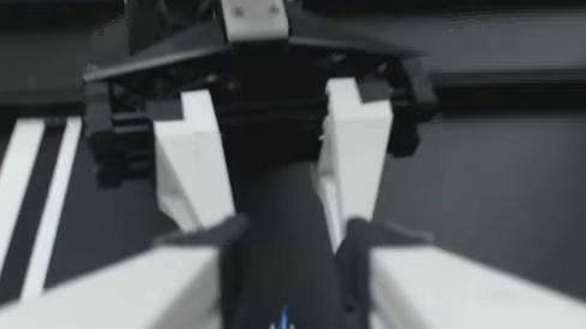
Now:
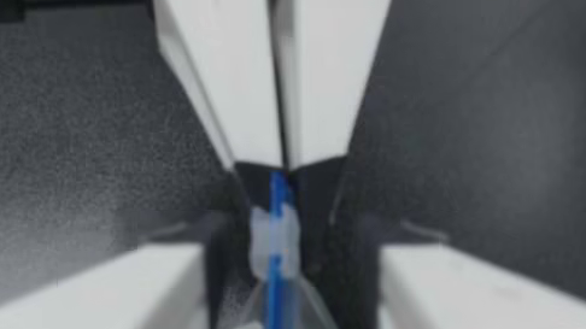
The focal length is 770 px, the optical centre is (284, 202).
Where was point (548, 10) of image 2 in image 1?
[481, 233]
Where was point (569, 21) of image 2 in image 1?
[498, 239]
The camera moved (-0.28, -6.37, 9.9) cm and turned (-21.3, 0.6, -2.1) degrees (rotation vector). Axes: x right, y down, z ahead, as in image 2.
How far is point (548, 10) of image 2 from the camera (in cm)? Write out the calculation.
In image 1: (481, 233)
Lens distortion: small
With the camera's turn undone = (481, 233) rotated by (21.3, -0.6, 2.1) degrees = (487, -55)
Shift in y = -55 - 10 = -65 px
Pixels from centre = -55 - 202 = -257 px
Depth = (focal length * move down - pixels from centre * move ahead) / shift = (770 * (-6.37) - (-257) * 9.9) / (-65) = (-4904.9 - (-2544.3)) / (-65) = -2360.6 / (-65) = 36.3 cm
